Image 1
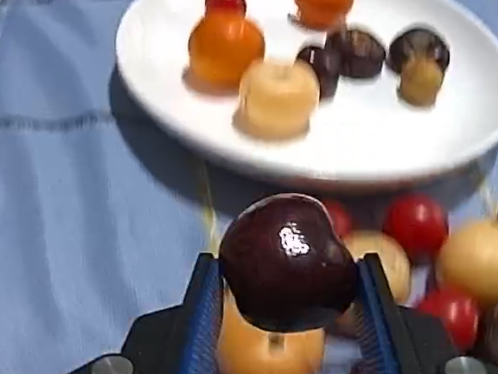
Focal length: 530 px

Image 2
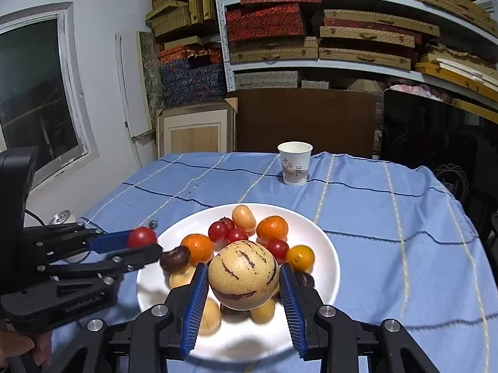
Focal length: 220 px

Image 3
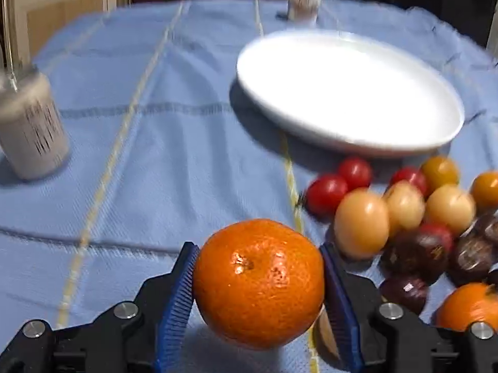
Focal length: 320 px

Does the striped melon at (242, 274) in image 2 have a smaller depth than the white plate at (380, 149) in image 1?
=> yes
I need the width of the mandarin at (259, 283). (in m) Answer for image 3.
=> approx. 0.043 m
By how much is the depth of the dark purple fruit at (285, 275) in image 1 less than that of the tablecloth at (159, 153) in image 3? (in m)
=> 0.161 m
